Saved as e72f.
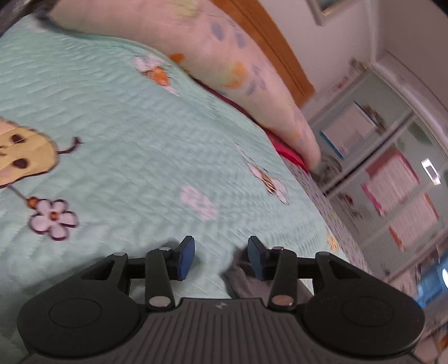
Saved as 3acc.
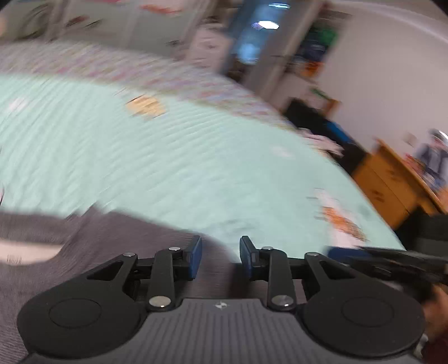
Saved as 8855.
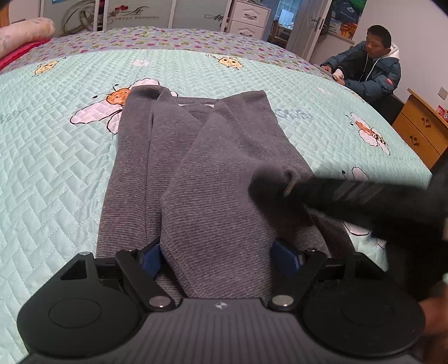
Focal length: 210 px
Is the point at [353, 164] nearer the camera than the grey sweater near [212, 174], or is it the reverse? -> It's the grey sweater near [212, 174].
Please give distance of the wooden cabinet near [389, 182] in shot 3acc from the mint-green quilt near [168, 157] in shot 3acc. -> Roughly 119.5 cm in a straight line.
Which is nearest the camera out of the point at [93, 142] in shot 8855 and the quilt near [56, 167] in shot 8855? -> The quilt near [56, 167] in shot 8855 is closer to the camera.
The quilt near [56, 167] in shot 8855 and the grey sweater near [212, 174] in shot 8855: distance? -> It comes to 17.4 cm.
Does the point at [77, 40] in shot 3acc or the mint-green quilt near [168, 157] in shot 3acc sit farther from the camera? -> The point at [77, 40] in shot 3acc is further away.
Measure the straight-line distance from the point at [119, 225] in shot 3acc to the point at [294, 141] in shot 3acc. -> Best guess: 61.0 cm.
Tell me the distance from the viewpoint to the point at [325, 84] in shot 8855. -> Its depth is about 63.2 cm.
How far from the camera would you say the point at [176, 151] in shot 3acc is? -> Looks like 29.1 cm.
